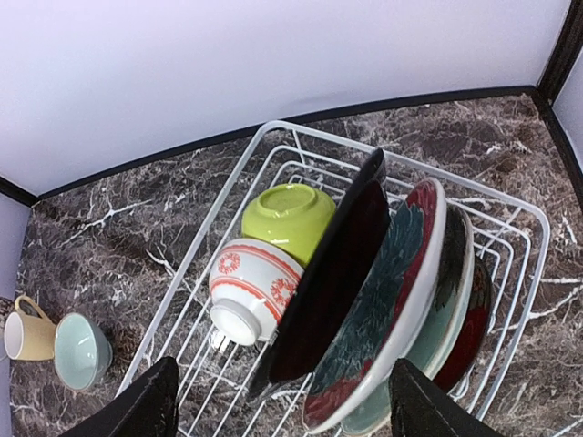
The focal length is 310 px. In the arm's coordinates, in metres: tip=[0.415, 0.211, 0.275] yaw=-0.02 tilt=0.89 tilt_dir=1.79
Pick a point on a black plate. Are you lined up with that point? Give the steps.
Black plate: pixel (337, 270)
Going straight down, the gripper lands at: (348, 354)
Offset right in the image: about 0.013 m (measured in the arm's xy plane; from this camera angle, the point appears left of the landing spot)
Offset up in the image: about 0.049 m
Image right, in the arm's axes = (cos(yaw), sin(yaw)) = (cos(-0.02), sin(-0.02)) = (1.000, -0.020)
Image up, in the arm's axes = (-sin(yaw), cos(yaw)) = (0.020, 1.000)
Move = offset right * image right + offset up * image up = 0.013 * (1.000, -0.020) + 0.049 * (0.020, 1.000) = (0.014, 0.049) m
Target = tip + move = (0.415, 0.211) + (0.014, 0.049) = (0.429, 0.260) m
Length of the move = sqrt(0.014^2 + 0.049^2) = 0.051 m
Lined up (within 0.02 m)? 0.051 >= 0.02, so no
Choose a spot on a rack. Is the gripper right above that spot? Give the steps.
Rack: pixel (511, 223)
Going straight down, the gripper lands at: (348, 354)
Offset right in the image: about 0.219 m
Offset up in the image: about 0.132 m
Image right, in the arm's axes = (cos(yaw), sin(yaw)) = (cos(-0.02), sin(-0.02)) = (1.000, -0.020)
Image up, in the arm's axes = (-sin(yaw), cos(yaw)) = (0.020, 1.000)
Move = offset right * image right + offset up * image up = 0.219 * (1.000, -0.020) + 0.132 * (0.020, 1.000) = (0.222, 0.128) m
Target = tip + move = (0.415, 0.211) + (0.222, 0.128) = (0.637, 0.339) m
Length of the move = sqrt(0.222^2 + 0.128^2) = 0.256 m
Lined up (within 0.02 m)? 0.256 >= 0.02, so no
